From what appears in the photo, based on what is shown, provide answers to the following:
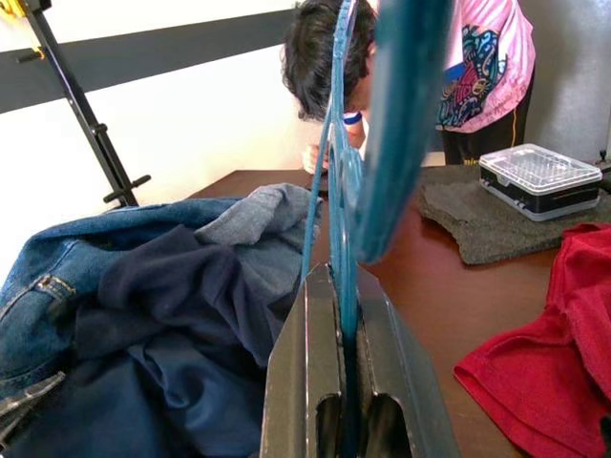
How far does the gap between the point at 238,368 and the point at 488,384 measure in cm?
19.3

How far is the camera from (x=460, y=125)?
1017 millimetres

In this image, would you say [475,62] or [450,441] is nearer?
[450,441]

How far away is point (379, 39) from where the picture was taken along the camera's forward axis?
0.197 ft

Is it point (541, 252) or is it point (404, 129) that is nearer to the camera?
point (404, 129)

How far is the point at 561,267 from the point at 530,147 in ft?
0.912

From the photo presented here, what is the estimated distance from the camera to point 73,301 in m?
0.224

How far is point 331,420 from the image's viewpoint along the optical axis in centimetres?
6.3

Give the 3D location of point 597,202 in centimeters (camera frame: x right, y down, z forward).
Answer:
(35.4, -2.6, 46.9)

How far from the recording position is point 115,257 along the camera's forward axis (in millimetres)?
232

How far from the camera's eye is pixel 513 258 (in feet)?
1.451

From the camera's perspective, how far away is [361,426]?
67 mm

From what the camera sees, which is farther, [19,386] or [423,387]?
[19,386]

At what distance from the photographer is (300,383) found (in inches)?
2.61

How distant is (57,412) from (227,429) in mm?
92

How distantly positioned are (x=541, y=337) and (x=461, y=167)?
1.394 ft

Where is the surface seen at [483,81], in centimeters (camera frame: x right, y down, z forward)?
(43.3, -34.5, 93.9)

